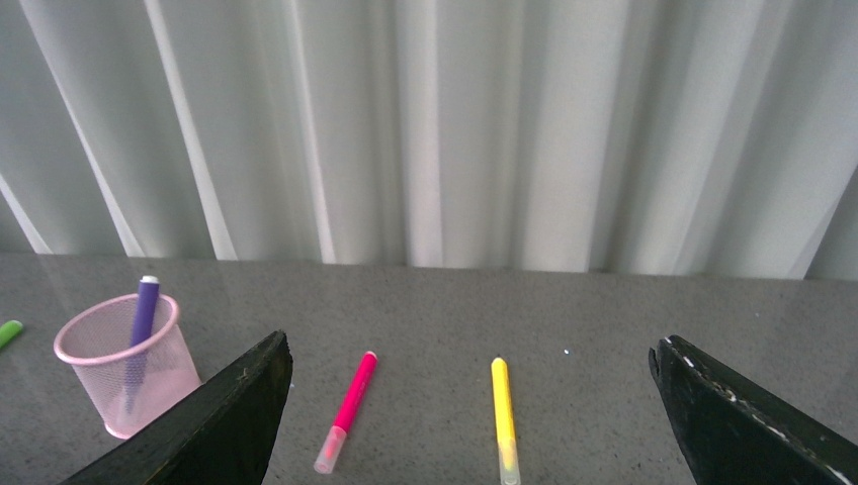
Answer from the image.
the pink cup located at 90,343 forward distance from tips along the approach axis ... 229mm.
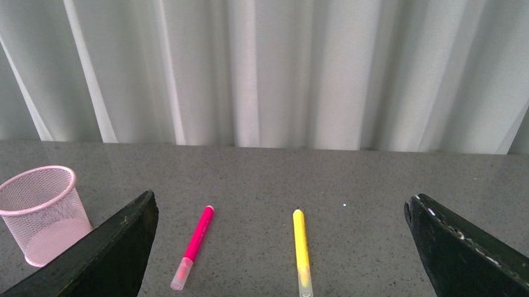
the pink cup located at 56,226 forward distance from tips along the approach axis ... 200mm.
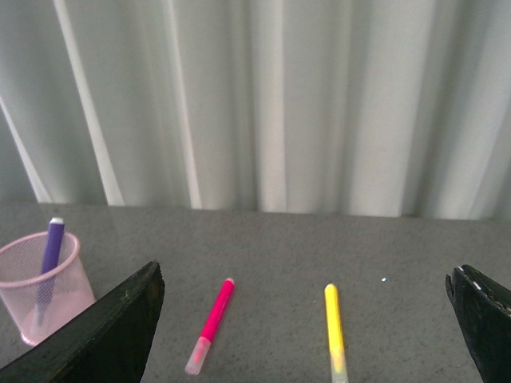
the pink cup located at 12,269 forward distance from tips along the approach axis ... 232mm.
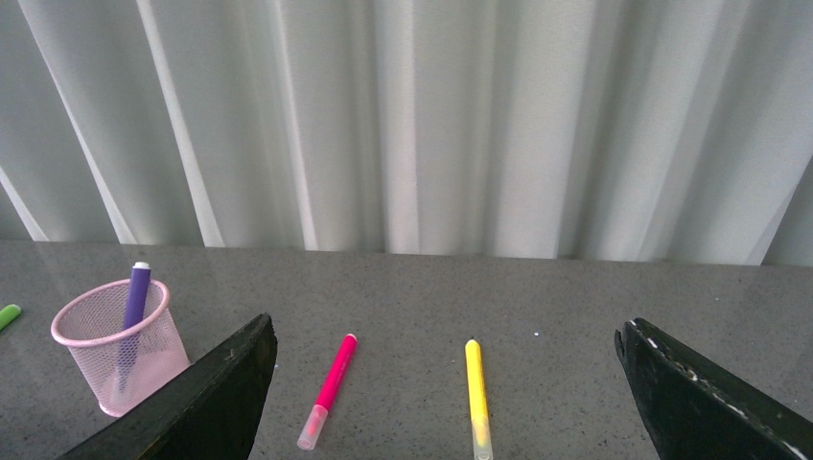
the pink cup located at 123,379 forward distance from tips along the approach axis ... 193mm.
